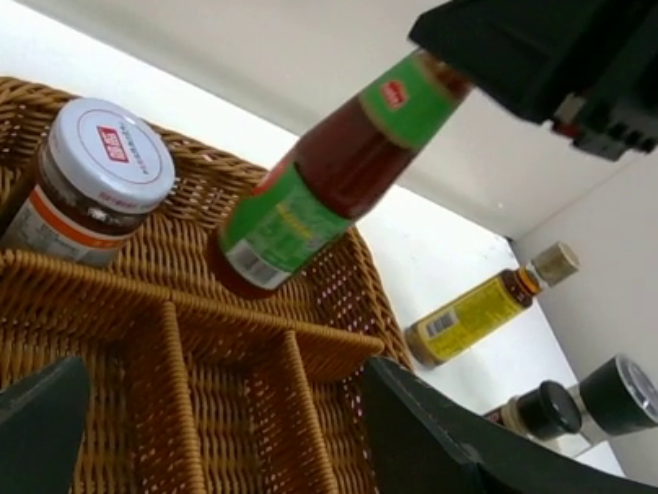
<question>Who is nearer to the camera, the red sauce bottle near 320,186 or the small dark-capped bottle near 539,411?
[1] the small dark-capped bottle [2] the red sauce bottle</question>
<answer>[2] the red sauce bottle</answer>
<question>which is deeper the point at 595,211 or the point at 38,87
[1] the point at 38,87 [2] the point at 595,211</question>
<answer>[2] the point at 595,211</answer>
<question>Depth reading at the point at 189,191?
[1] 0.43 m [2] 0.62 m</question>
<answer>[1] 0.43 m</answer>
<question>Which object has the greater depth, the point at 611,463 or the point at 642,126?
[1] the point at 642,126 [2] the point at 611,463</question>
<answer>[2] the point at 611,463</answer>
<question>Order the point at 390,374 and the point at 357,250 by distance to the camera: which is closest?
[1] the point at 390,374 [2] the point at 357,250</question>
<answer>[1] the point at 390,374</answer>
